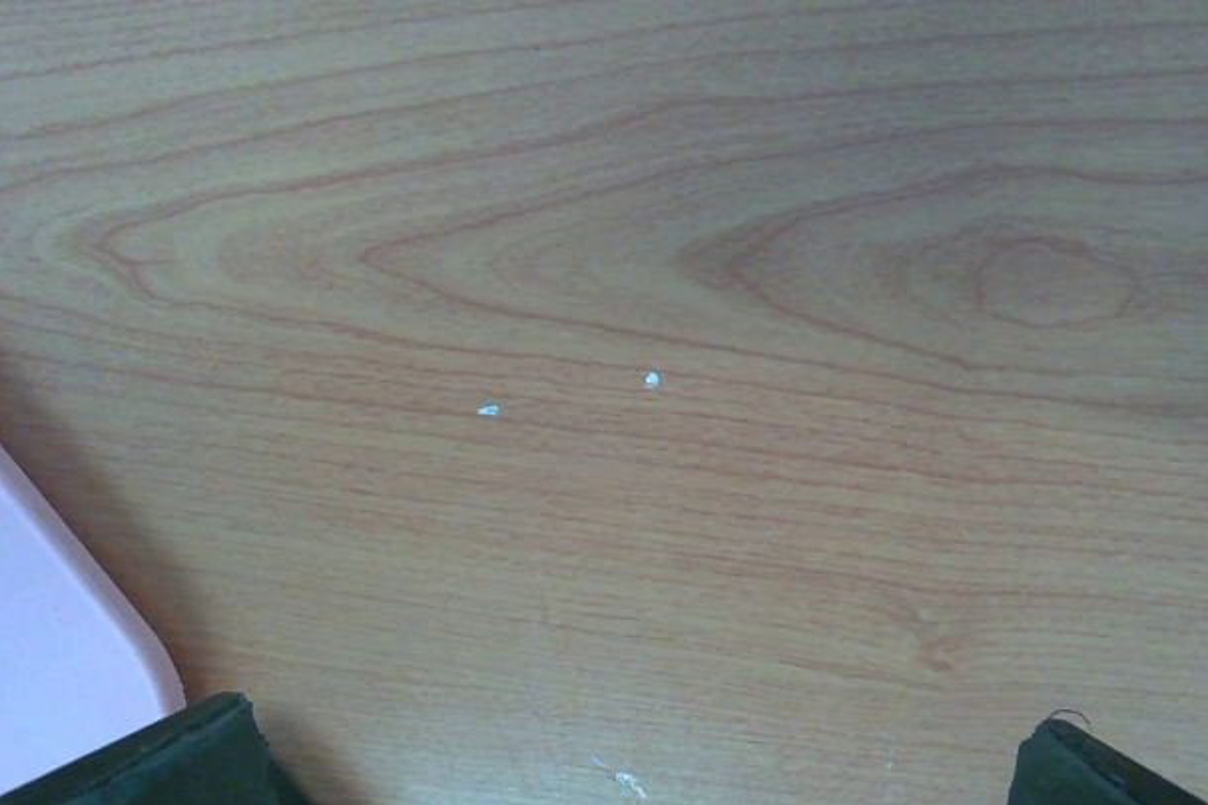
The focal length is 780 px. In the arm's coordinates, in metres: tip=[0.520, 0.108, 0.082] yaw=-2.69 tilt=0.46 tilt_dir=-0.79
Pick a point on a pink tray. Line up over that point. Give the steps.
Pink tray: pixel (88, 676)
Going straight down, the gripper lands at: (699, 636)
Error right in the image ≈ -0.143 m
Error up in the image ≈ -0.016 m
Image right, in the arm's axes = (cos(yaw), sin(yaw)) = (cos(-2.69), sin(-2.69)) = (-0.900, -0.436)
Image up, in the arm's axes = (-sin(yaw), cos(yaw)) = (0.436, -0.900)
Move = error right × image right + error up × image up = -0.143 × (-0.900, -0.436) + (-0.016) × (0.436, -0.900) = (0.122, 0.077) m
Target = tip + move = (0.520, 0.108) + (0.122, 0.077) = (0.642, 0.185) m
Distance to move = √(0.122² + 0.077²) = 0.144 m
Lined up before moving (within 0.02 m)? 0.144 ≥ 0.02, so no
